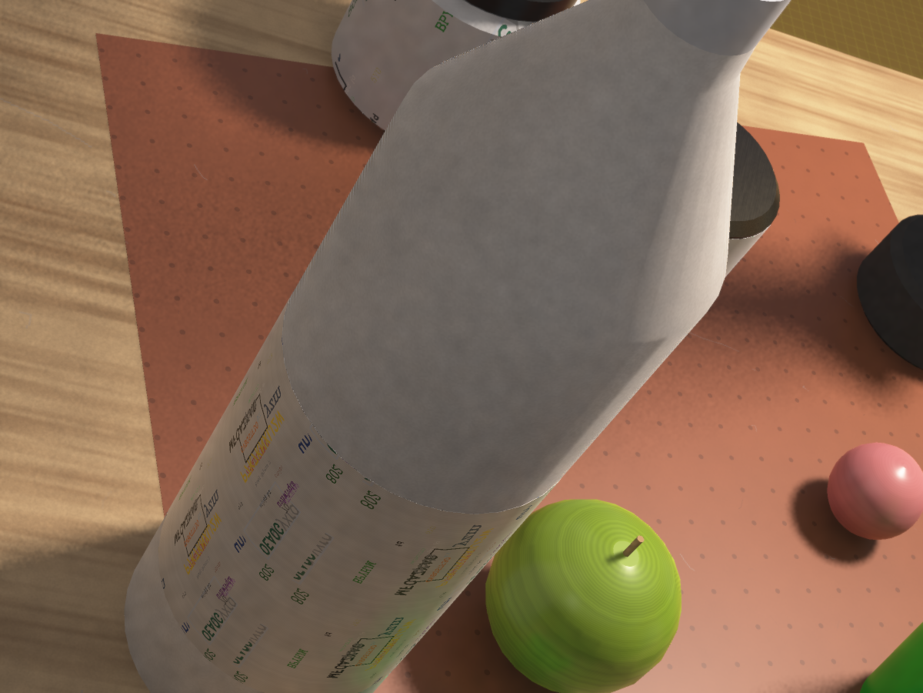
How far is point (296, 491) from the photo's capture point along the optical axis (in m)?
0.453

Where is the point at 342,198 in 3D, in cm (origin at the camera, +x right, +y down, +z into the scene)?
(-4.9, -6.1, 71.0)

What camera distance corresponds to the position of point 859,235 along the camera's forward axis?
0.841m

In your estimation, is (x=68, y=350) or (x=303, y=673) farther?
(x=68, y=350)

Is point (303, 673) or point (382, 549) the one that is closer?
point (382, 549)

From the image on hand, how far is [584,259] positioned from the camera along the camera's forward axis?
375 millimetres

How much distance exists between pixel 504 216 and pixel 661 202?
0.034 meters

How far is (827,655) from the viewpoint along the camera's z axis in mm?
676

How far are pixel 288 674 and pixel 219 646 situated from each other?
22mm

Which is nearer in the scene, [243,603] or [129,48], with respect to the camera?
[243,603]

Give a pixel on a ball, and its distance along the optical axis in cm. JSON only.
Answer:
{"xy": [876, 490], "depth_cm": 69.2}

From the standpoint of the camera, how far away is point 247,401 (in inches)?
18.48

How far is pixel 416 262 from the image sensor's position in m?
0.388

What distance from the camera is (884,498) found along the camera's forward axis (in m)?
0.692

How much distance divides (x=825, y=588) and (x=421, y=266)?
36.4 cm

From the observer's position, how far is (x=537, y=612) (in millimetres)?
572

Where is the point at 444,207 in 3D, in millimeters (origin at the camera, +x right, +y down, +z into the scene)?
(-4, -31, 380)

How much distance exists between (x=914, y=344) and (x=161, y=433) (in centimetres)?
36.2
